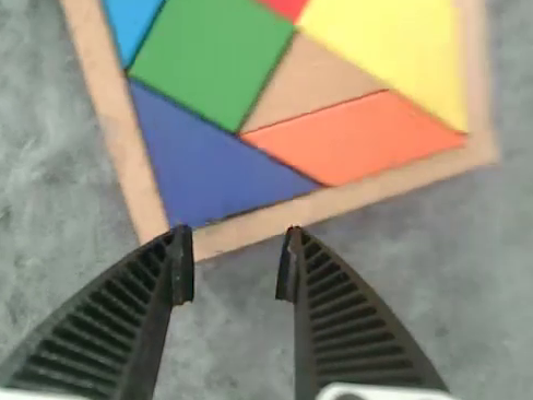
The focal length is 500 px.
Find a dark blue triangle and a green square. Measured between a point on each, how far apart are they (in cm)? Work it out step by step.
Dark blue triangle: pixel (214, 176), depth ≈ 15.5 cm
Green square: pixel (214, 45), depth ≈ 14.4 cm
Gap across the image ≈ 3.9 cm
Depth gap = 15.5 − 14.4 = 1.1 cm
Straight-line distance = √(gap across the image² + depth gap²) = √(3.9² + 1.1²) = 4.1 cm
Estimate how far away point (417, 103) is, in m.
0.160
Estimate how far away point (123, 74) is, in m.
0.143
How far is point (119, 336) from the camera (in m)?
0.090
